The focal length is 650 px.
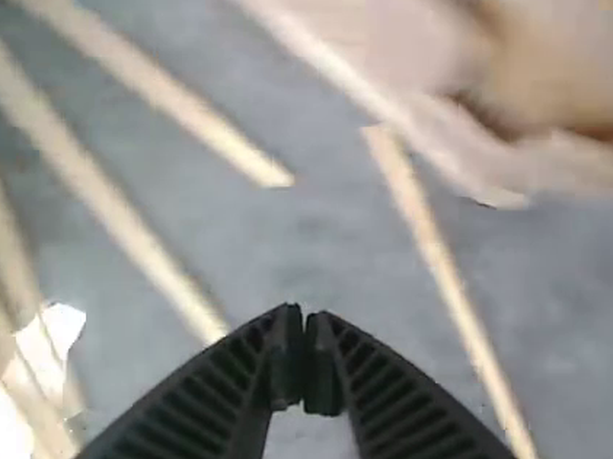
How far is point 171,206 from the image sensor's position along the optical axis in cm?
23.0

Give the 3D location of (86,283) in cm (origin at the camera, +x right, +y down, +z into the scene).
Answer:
(-7.4, 1.8, 23.0)

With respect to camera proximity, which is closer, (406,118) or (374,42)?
(374,42)

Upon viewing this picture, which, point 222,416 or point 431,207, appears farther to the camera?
point 431,207

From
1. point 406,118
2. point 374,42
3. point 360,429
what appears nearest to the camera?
point 360,429

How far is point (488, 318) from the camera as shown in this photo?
23.1 centimetres

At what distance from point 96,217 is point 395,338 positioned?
11.1 centimetres

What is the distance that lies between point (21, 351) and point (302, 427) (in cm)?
9.8

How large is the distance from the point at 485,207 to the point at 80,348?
148 mm

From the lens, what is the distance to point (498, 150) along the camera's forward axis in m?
0.172

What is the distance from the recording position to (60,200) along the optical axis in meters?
0.230

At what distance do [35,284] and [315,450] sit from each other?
11.1 centimetres

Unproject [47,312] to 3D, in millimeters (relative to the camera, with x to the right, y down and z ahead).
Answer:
(-87, 28, 230)

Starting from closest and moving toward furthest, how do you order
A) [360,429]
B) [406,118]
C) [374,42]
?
[360,429]
[374,42]
[406,118]

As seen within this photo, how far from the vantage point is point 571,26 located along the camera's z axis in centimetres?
8.8

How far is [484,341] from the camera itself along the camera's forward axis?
0.754 feet

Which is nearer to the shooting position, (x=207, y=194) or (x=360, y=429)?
(x=360, y=429)

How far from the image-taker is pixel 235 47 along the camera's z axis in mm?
230

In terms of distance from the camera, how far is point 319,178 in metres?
0.230

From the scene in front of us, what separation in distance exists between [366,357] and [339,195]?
119 mm

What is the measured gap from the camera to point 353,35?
182 mm

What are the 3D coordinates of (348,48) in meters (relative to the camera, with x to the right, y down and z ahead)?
(0.013, -0.054, 0.197)

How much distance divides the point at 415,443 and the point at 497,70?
87 millimetres
